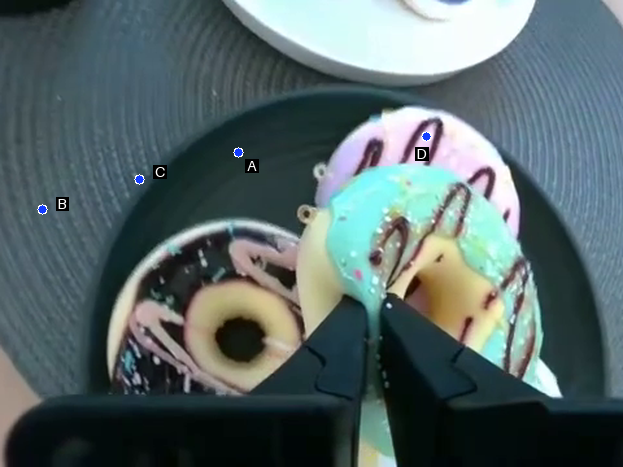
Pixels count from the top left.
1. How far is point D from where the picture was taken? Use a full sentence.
By my estimate, point D is 16.4 centimetres from the camera.
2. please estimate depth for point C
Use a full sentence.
From the viewpoint of this photo, point C is 17.9 centimetres away.
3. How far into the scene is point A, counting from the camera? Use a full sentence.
The distance between the lens and point A is 17.1 centimetres.
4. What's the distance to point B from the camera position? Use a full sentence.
By my estimate, point B is 16.9 centimetres from the camera.
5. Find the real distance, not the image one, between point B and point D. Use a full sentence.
Measured point to point, point B and point D are 15.4 centimetres apart.
